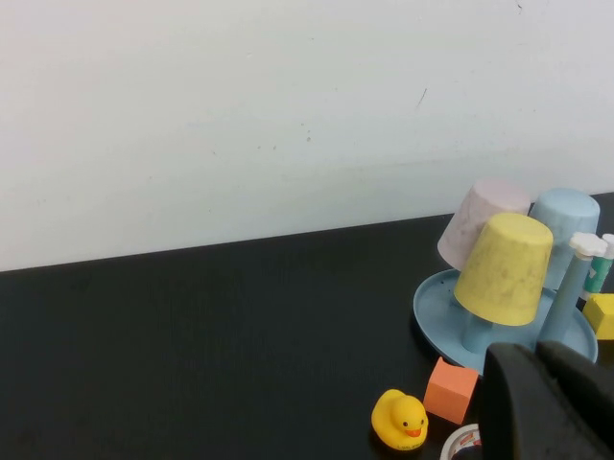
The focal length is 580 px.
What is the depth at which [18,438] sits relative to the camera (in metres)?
0.439

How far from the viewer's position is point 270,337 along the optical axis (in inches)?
22.45

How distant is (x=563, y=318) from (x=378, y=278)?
0.203 m

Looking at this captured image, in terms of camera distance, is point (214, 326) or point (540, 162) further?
point (540, 162)

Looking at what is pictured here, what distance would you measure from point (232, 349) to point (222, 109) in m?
0.253

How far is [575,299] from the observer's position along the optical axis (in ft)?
1.813

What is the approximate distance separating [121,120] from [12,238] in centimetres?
16.4

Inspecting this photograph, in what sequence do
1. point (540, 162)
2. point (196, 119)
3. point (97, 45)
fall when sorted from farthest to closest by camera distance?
point (540, 162) > point (196, 119) > point (97, 45)

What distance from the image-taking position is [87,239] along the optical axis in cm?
63.4

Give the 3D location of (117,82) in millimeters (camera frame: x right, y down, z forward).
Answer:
(-183, -146, 561)

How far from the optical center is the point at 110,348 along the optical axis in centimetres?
53.2

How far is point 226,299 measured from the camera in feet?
2.011

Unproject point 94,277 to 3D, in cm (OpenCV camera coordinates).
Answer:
(-22.5, 4.4, 61.6)

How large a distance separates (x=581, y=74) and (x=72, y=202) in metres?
0.697

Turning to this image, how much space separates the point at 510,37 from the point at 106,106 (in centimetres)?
49.8

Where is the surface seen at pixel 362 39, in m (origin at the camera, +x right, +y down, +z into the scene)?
(0.059, -0.218, 0.651)

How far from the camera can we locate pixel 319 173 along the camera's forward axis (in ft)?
2.377

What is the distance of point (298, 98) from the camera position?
25.81 inches

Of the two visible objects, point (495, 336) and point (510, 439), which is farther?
point (495, 336)

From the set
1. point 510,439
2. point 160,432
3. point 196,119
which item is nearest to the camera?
point 510,439

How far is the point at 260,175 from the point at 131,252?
0.171m

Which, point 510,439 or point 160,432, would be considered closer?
point 510,439

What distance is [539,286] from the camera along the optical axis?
532 mm
